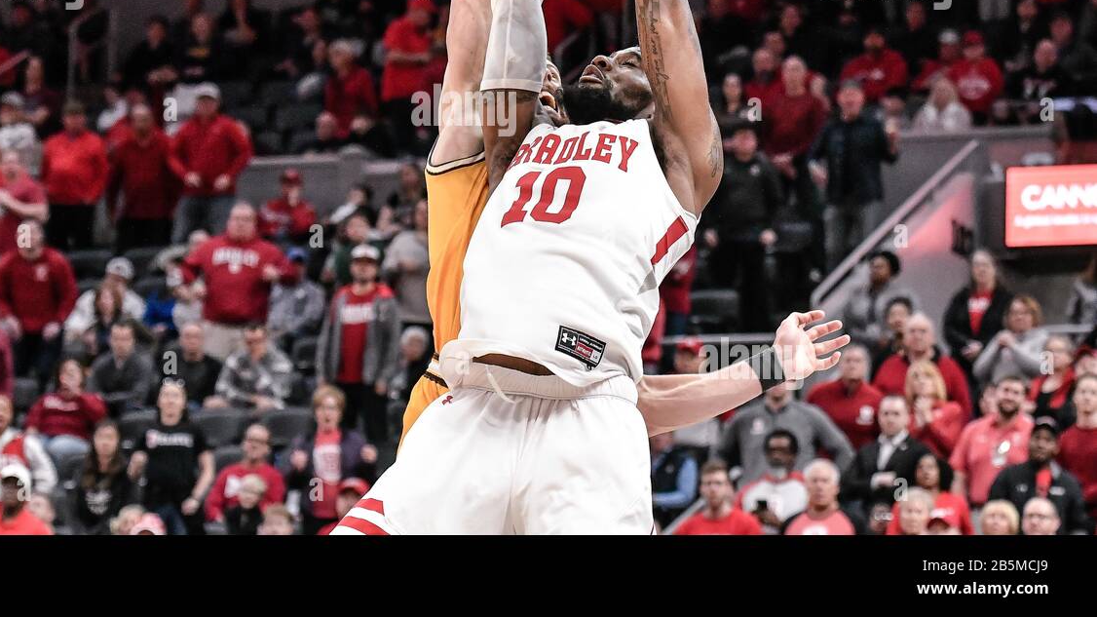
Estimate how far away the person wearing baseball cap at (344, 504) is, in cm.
924.2
